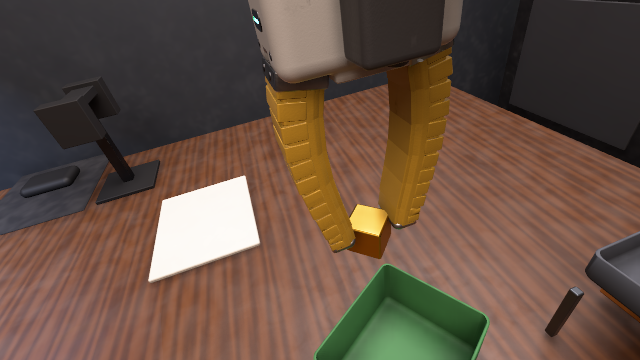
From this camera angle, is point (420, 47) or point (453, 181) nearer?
point (420, 47)

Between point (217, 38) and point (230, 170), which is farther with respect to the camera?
point (217, 38)

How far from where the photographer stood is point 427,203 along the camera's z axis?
1.894 ft

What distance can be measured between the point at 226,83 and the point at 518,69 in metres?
0.94

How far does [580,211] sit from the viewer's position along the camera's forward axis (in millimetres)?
508

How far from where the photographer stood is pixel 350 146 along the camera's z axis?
787mm

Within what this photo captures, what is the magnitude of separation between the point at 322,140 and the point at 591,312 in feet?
1.48

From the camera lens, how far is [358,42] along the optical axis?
104 mm

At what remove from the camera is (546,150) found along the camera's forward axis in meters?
0.65

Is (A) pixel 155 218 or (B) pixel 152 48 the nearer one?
(A) pixel 155 218

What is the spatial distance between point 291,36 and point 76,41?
3.239ft

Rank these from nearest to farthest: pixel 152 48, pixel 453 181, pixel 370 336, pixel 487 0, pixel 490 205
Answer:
1. pixel 370 336
2. pixel 490 205
3. pixel 453 181
4. pixel 152 48
5. pixel 487 0

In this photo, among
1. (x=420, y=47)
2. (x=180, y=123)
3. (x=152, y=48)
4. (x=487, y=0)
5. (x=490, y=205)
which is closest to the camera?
(x=420, y=47)

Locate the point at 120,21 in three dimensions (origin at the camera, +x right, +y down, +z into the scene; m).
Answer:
(-0.536, -0.426, 0.802)

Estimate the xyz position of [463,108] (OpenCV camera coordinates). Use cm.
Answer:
(41.3, -20.6, 86.0)

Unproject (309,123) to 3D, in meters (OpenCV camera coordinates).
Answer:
(-0.005, -0.028, 0.145)

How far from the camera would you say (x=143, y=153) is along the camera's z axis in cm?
94.0

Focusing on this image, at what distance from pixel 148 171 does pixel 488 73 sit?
4.426 ft

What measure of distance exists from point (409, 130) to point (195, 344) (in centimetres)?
42.9

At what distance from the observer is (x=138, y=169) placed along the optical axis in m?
0.84

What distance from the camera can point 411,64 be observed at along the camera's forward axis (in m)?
0.14

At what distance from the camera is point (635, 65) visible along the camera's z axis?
2.235 ft

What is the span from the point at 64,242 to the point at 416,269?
2.391ft
